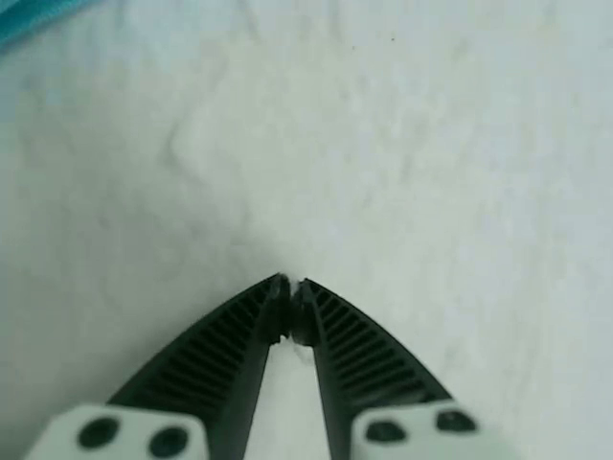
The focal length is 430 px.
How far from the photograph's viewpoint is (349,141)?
5.56 inches

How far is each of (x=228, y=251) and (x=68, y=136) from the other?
60 millimetres

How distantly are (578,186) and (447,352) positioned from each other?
0.07 m

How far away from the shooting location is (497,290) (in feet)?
0.47

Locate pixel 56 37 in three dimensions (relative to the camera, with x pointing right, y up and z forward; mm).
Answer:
(-81, 60, 134)

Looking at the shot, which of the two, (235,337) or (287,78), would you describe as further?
(287,78)

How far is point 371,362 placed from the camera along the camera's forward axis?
0.10 m

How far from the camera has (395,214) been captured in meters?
0.14

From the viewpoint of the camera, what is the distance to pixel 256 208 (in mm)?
137

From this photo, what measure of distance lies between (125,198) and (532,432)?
15.0 centimetres

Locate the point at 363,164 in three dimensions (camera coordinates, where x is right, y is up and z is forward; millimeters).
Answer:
(16, 22, 141)

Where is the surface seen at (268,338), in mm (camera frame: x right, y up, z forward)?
(-13, -29, 116)

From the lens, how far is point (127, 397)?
83mm

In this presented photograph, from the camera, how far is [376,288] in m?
0.14

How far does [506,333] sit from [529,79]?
8.9 cm

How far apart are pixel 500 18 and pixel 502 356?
116mm

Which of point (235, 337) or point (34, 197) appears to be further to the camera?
point (34, 197)

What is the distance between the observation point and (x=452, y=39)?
150 mm

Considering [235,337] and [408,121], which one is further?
[408,121]

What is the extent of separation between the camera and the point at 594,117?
15.3 cm

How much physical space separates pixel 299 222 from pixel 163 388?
0.07m
